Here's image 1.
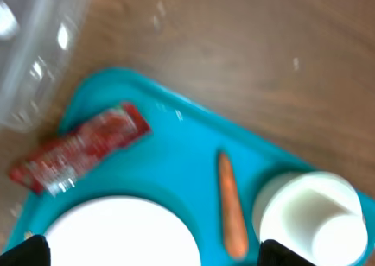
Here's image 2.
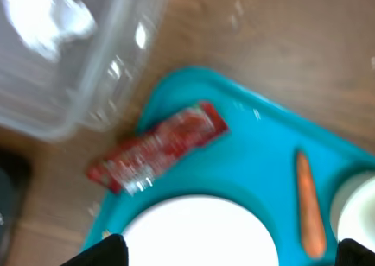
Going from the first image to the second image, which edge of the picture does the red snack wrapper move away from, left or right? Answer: left
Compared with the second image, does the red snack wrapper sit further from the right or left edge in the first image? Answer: right
